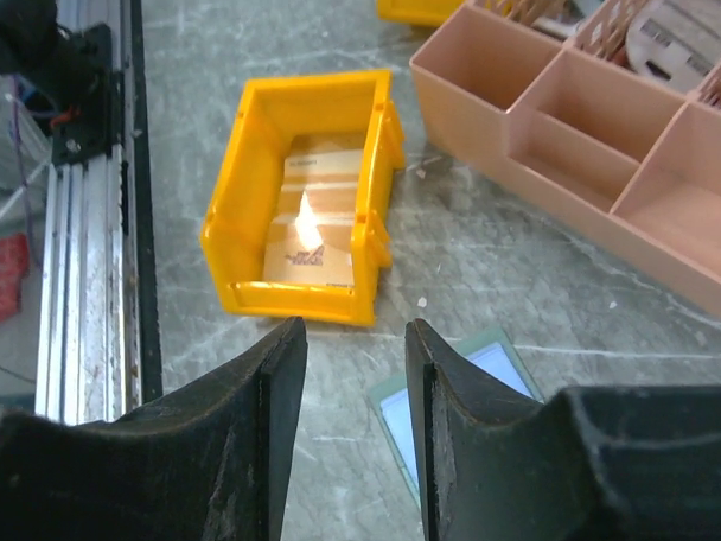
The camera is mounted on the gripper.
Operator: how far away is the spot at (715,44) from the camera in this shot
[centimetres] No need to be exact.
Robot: 34
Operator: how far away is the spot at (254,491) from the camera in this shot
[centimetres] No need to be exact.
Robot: 8
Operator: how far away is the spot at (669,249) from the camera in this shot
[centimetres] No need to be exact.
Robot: 27
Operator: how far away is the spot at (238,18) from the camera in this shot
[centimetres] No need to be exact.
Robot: 53
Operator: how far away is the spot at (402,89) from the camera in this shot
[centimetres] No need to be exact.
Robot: 42
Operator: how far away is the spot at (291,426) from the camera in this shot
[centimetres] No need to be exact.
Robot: 12
